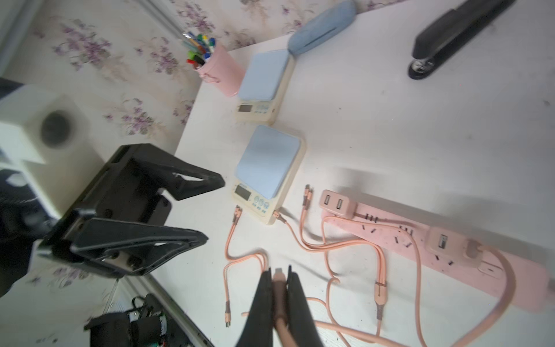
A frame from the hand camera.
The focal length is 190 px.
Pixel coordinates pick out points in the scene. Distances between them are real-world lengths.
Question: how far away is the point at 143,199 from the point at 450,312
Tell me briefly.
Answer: About 35.7 centimetres.

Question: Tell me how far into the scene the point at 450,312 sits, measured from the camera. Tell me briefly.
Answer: Somewhere near 22.8 centimetres.

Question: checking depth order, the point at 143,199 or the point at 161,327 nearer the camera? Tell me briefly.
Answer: Looks like the point at 143,199.

